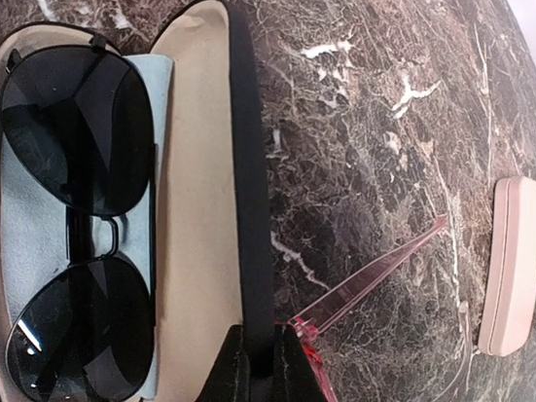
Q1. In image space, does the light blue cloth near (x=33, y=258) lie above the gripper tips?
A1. Yes.

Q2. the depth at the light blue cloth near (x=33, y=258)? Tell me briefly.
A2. Around 0.10 meters.

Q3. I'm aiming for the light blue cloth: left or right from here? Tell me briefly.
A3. Left, judging by the image.

